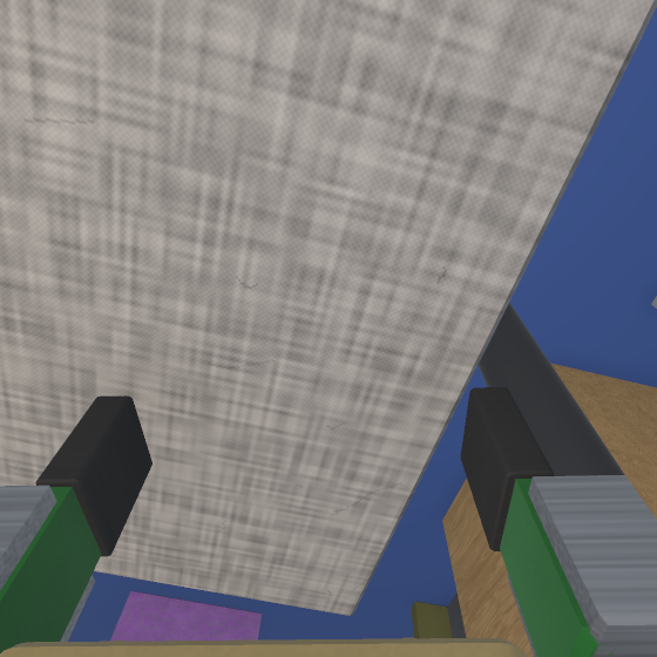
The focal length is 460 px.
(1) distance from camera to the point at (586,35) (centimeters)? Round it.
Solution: 8 cm.
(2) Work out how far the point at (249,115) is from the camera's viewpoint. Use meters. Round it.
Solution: 0.09 m.
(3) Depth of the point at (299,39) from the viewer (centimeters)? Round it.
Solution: 8 cm.
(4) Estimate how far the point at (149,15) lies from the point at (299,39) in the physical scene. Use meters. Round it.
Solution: 0.03 m.
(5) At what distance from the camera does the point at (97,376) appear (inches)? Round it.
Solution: 5 in.
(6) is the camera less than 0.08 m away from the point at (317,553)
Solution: Nope.
